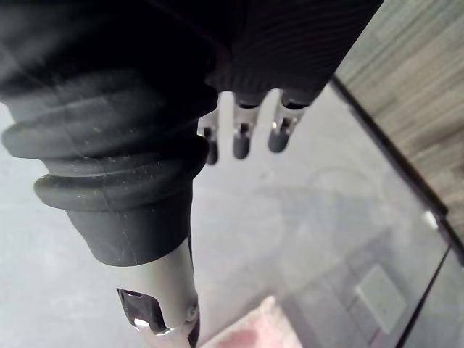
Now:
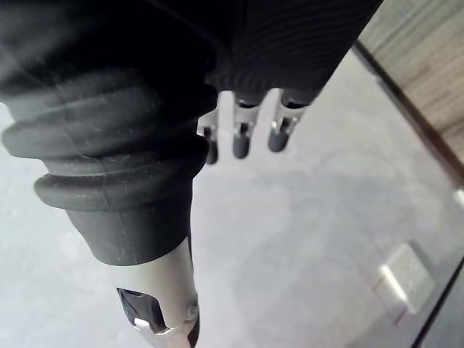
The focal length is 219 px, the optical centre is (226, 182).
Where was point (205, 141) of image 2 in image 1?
on the gripper
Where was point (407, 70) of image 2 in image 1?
[377, 101]
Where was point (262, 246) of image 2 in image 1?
[239, 268]
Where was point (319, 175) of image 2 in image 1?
[296, 198]
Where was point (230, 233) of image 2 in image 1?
[208, 256]
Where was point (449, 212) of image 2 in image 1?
[419, 233]
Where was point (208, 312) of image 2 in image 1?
hidden
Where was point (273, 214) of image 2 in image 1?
[251, 237]
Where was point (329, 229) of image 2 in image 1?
[305, 250]
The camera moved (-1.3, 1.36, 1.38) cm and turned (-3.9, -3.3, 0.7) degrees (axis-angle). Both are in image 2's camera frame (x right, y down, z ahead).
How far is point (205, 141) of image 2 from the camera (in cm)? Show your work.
In image 1: it moves with the camera, so can't triangulate
Estimated depth ≈ 6.9 cm
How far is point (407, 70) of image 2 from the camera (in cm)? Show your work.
In image 1: (377, 101)
Lens distortion: small
Without the rotation = (377, 101) rotated by (3.9, 3.3, -0.7) degrees = (400, 77)
Shift in x = 400 − 407 = -7 px, too small to triangulate
Estimated depth ≈ 57.2 cm
